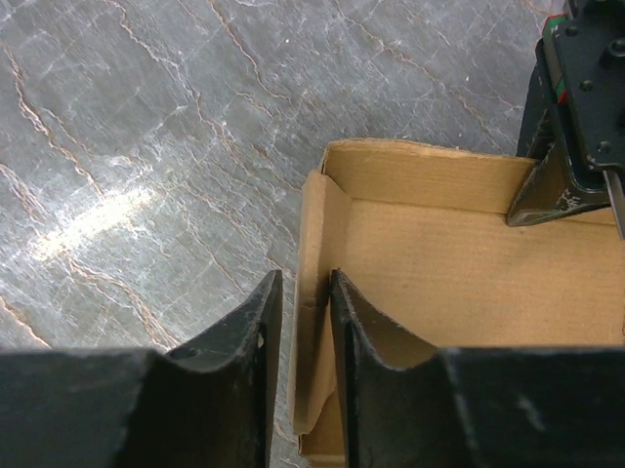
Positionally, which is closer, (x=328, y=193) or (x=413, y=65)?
(x=328, y=193)

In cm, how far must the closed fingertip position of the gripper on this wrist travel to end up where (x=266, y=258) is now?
3.5

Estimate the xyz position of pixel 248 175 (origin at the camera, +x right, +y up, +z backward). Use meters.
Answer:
(-0.029, 0.027, -0.177)

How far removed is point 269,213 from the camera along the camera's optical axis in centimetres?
17.8

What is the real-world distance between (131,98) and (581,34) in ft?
0.56

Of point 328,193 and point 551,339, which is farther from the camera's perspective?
point 551,339

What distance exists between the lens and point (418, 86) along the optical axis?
0.19 metres

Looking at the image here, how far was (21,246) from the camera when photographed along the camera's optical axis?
0.16 meters

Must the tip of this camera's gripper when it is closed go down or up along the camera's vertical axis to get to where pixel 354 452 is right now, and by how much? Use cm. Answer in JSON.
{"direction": "down", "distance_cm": 3.1}

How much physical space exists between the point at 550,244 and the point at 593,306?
0.04 meters

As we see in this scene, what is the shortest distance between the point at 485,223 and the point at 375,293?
0.07 m

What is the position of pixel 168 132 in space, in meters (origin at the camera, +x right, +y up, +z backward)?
(-0.065, 0.047, -0.172)

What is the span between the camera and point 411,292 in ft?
0.60

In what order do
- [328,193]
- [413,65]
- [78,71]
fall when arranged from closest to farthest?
[328,193], [78,71], [413,65]

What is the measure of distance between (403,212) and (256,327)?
0.365 ft

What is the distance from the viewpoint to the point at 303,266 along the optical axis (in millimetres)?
134

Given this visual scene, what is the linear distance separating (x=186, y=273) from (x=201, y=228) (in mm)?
22

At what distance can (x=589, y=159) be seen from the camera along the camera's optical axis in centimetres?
10.0

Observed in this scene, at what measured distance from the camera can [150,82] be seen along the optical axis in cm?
17.1

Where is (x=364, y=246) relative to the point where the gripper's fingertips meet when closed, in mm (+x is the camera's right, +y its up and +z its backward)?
(28, 13, -30)

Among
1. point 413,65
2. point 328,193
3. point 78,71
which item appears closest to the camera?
point 328,193

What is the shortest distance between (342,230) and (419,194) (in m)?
0.04

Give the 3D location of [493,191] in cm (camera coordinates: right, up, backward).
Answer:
(8.0, 1.9, -16.6)

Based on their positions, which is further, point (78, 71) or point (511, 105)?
point (511, 105)

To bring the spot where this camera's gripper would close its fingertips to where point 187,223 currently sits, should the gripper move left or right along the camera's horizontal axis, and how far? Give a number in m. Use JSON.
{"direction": "left", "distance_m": 0.054}

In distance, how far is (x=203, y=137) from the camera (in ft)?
0.57

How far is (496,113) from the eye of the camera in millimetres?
194
